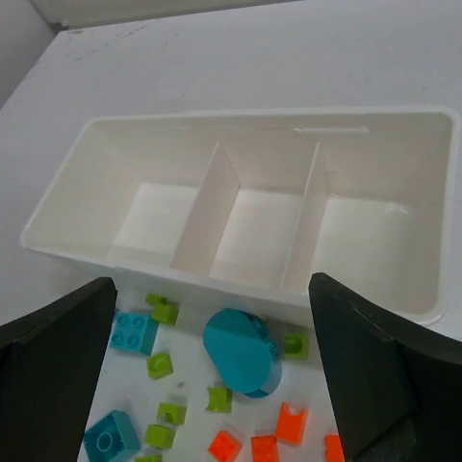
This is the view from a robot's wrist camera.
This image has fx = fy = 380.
Q: Thinking about their actual sizes, which is smaller, the rounded teal lego near column 241, row 348 or the green lego near column 160, row 363?
A: the rounded teal lego B: the green lego
A: B
Q: In image coordinates, must the rounded teal lego near column 241, row 348 move up or down to reach the orange curved lego near column 291, row 425?
A: down B: up
A: A
Q: Taking the rounded teal lego near column 241, row 348 as reference, does the green lego near column 160, row 363 lie to the right or left of it in the picture?
A: left B: right
A: A
